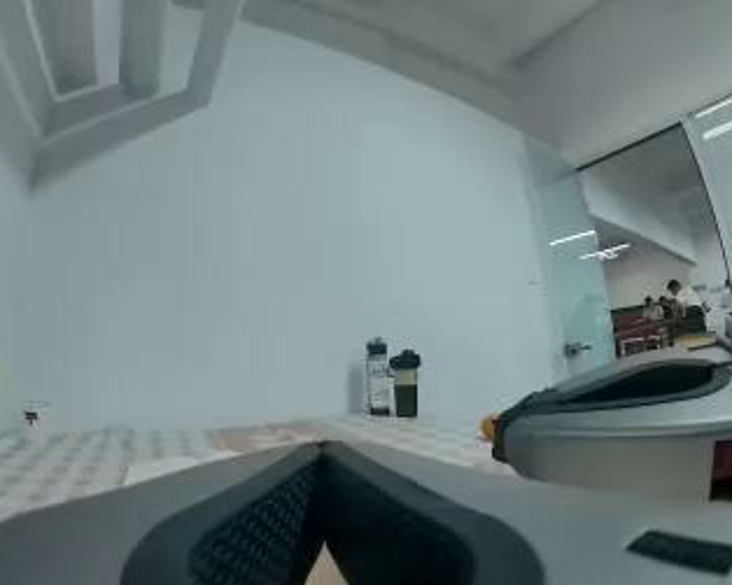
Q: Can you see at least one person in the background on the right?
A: Yes, you can.
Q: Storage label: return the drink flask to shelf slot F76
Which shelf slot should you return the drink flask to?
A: Shelf slot F76
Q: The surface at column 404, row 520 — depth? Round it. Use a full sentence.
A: Seen from the camera, the surface at column 404, row 520 lies at a depth of 7 centimeters.
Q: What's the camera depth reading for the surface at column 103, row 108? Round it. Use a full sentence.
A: In this image, the depth of the surface at column 103, row 108 is roughly 90 centimeters.
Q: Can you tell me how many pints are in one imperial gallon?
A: There are 8 pints in one imperial gallon.
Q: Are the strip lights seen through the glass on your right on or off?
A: The strip lights are on.
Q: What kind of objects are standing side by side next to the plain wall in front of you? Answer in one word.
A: Bottles
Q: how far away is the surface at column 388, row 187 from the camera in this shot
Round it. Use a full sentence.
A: The camera's distance to the surface at column 388, row 187 comes out to 150 centimeters.
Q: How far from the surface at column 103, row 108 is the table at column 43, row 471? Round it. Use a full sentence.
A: Measured in 3D, the distance from the table at column 43, row 471 to the surface at column 103, row 108 is 111 centimeters.
